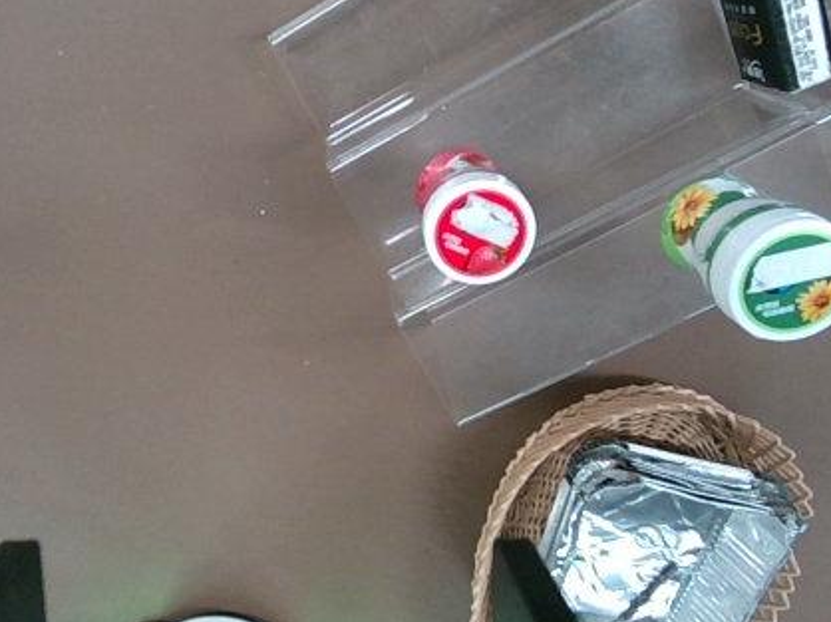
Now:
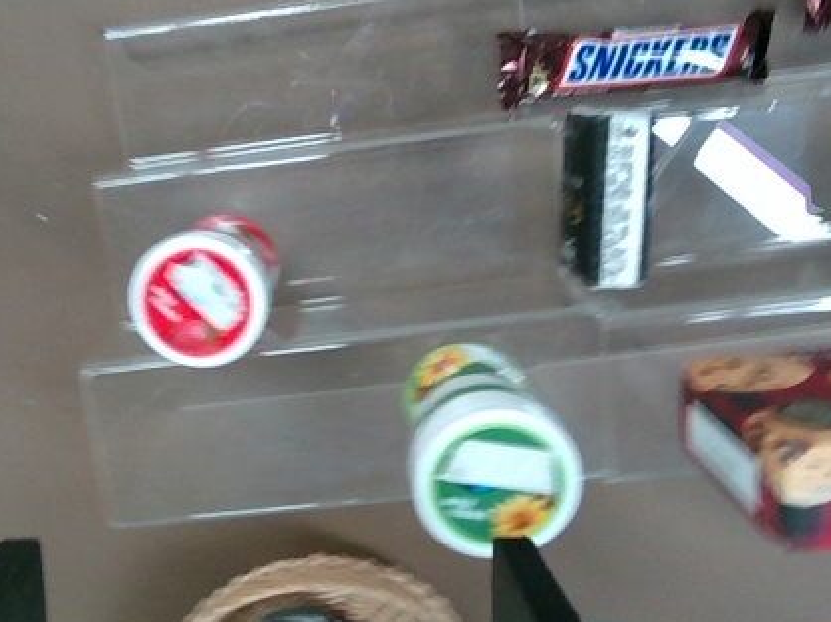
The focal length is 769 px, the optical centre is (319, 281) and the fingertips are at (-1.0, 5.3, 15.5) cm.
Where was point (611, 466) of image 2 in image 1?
out of view
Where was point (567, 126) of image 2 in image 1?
out of view
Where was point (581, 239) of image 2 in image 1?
[768, 55]
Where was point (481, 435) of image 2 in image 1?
[771, 250]
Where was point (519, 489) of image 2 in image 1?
[816, 278]
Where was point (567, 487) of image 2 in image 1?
out of view
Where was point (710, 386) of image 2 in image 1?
out of view
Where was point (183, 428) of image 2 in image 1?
[489, 331]
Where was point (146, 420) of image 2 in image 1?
[458, 336]
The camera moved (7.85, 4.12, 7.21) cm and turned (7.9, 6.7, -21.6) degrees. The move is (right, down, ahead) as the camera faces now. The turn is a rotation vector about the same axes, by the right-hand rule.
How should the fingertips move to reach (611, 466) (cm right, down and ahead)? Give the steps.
In image 1: out of view, so can't triangulate
Depth by eye ≈ 34.1 cm
Right of the camera = (x − centre x) × depth / focal length = (611 − 319) × 34.1 / 769 = 12.9 cm
Down from the camera = (y − centre y) × depth / focal length = (466 − 281) × 34.1 / 769 = 8.2 cm
From the fingertips = (right, down, depth) − fingertips = (12.9, 8.2, 34.1) − (-1.0, 5.3, 15.5) = (13.9, 2.9, 18.6) cm
Is that point where the fingertips would close? no
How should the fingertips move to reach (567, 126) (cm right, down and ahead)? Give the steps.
In image 1: out of view, so can't triangulate
Depth by eye ≈ 35.6 cm
Right of the camera = (x − centre x) × depth / focal length = (567 − 319) × 35.6 / 769 = 11.5 cm
Down from the camera = (y − centre y) × depth / focal length = (126 − 281) × 35.6 / 769 = -7.2 cm
From the fingertips = (right, down, depth) − fingertips = (11.5, -7.2, 35.6) − (-1.0, 5.3, 15.5) = (12.5, -12.5, 20.1) cm
Is that point where the fingertips would close? no
